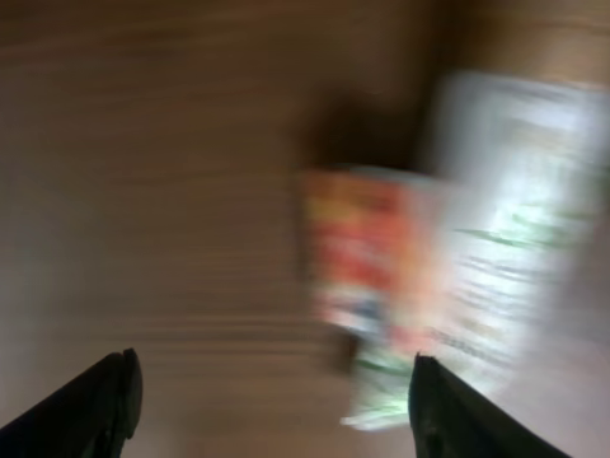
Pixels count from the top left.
depth of the spot at pixel (118, 305)	231 millimetres
d(the spot at pixel (361, 134), the spot at pixel (376, 43))	38 millimetres
depth to the spot at pixel (440, 393)	80 millimetres
real distance the spot at pixel (440, 393) to the spot at pixel (313, 349)	164 millimetres
